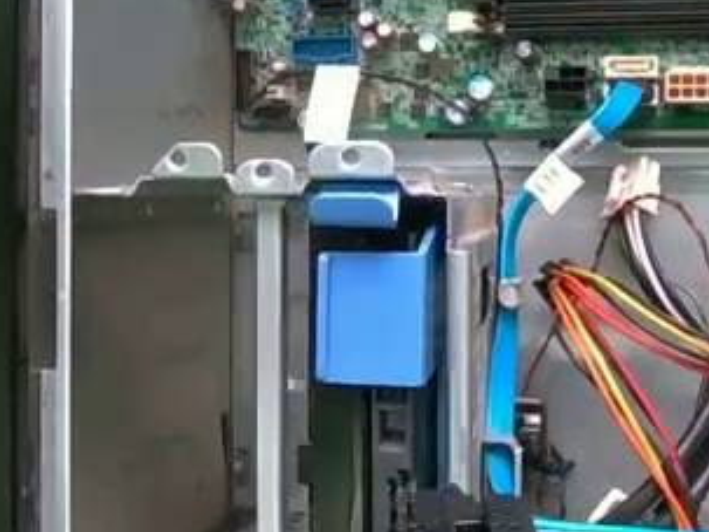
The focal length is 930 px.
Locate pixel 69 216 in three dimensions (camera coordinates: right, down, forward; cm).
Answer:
(-5.7, -1.0, 18.8)

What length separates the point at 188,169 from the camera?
190 millimetres

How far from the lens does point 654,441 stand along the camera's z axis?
0.255 meters

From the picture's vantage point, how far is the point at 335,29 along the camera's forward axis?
0.323 metres

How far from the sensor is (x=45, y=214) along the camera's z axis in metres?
0.188

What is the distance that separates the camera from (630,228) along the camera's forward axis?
298mm

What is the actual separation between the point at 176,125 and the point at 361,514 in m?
0.152

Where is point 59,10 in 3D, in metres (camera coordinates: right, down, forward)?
(-0.059, -0.051, 0.184)

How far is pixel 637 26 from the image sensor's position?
0.295 m

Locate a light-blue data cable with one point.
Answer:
[506,345]

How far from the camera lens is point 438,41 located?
1.034 feet

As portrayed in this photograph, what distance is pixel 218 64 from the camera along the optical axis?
326 mm

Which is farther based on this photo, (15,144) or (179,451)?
(179,451)

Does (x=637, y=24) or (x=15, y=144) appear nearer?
(x=15, y=144)

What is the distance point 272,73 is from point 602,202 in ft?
0.411

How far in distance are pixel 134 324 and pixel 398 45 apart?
0.130 metres

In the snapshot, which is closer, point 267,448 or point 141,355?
point 267,448

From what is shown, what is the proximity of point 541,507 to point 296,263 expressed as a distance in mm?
173
